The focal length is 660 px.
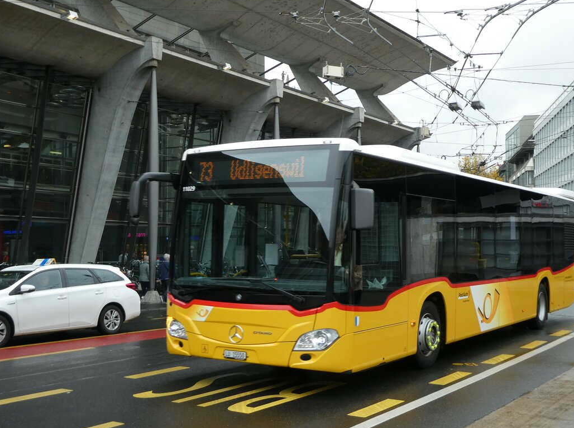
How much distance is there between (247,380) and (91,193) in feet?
58.8

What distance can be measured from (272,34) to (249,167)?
77.2ft

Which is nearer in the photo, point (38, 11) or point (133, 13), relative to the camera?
point (38, 11)

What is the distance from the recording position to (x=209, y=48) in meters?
28.7

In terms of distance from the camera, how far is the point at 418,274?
8.72m

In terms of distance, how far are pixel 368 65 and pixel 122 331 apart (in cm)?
2533

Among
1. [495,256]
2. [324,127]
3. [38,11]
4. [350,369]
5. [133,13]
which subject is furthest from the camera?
[324,127]

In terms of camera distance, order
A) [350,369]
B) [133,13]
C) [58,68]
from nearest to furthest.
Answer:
[350,369]
[58,68]
[133,13]

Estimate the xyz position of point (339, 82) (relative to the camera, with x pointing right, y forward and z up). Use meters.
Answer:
(2.85, 36.18, 7.17)

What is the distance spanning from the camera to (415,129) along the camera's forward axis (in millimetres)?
42626

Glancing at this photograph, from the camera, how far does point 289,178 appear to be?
7474mm

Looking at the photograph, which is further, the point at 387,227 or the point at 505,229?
the point at 505,229

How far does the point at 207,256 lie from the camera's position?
781cm

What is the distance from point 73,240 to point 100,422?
19.8 meters

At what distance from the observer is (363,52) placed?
33.8 meters

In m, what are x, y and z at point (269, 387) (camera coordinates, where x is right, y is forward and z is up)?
(-0.21, 8.09, -2.11)

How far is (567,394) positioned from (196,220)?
4757 millimetres

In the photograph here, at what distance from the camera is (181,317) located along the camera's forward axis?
7861 millimetres

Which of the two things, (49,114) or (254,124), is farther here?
(254,124)

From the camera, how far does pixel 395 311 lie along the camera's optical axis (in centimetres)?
810

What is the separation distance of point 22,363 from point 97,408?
356 cm

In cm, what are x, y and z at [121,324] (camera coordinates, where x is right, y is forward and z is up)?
(-350, 1399, -233)

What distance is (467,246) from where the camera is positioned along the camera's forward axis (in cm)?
1033
